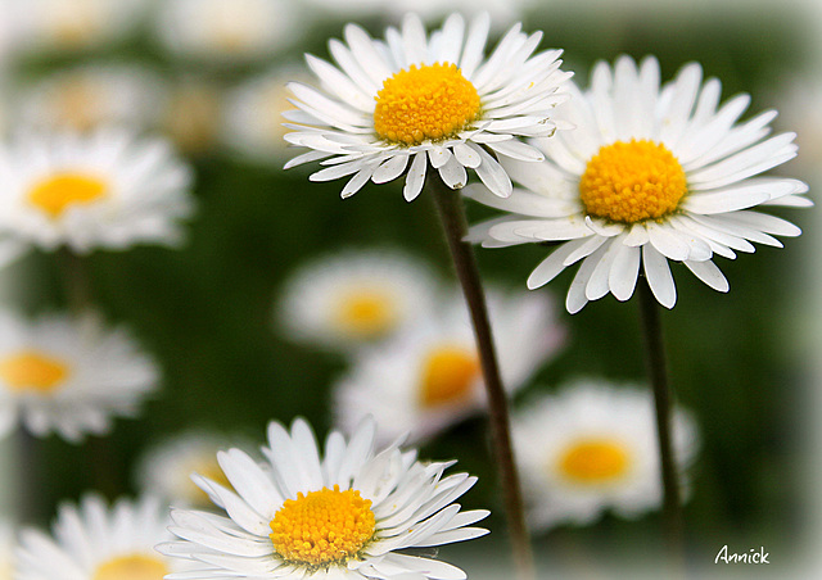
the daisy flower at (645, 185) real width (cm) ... 2.4
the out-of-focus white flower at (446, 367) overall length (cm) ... 2.5
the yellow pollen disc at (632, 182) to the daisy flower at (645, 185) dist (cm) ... 0.1
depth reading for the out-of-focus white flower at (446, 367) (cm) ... 16.4
